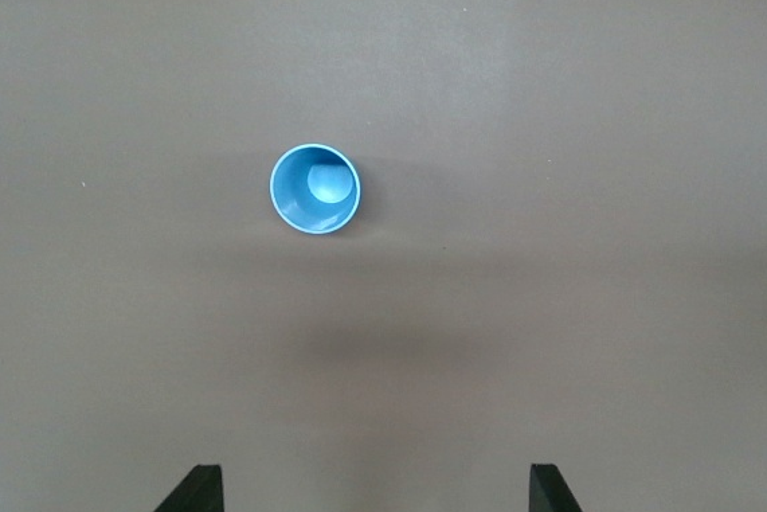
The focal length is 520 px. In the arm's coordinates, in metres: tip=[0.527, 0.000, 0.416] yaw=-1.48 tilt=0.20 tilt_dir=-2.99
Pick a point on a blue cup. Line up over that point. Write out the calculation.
Blue cup: pixel (316, 191)
Going straight down, the gripper lands at: (395, 225)
Error right in the image ≈ -0.084 m
Error up in the image ≈ 0.039 m
Image right, in the arm's axes = (cos(yaw), sin(yaw)) = (cos(-1.48), sin(-1.48)) = (0.091, -0.996)
Image up, in the arm's axes = (-sin(yaw), cos(yaw)) = (0.996, 0.091)
Move = error right × image right + error up × image up = -0.084 × (0.091, -0.996) + 0.039 × (0.996, 0.091) = (0.031, 0.087) m
Goal = tip + move = (0.527, 0.000) + (0.031, 0.087) = (0.558, 0.087) m
Distance to move = √(0.031² + 0.087²) = 0.092 m
Lined up already (within 0.02 m)? 0.092 ≥ 0.02, so no
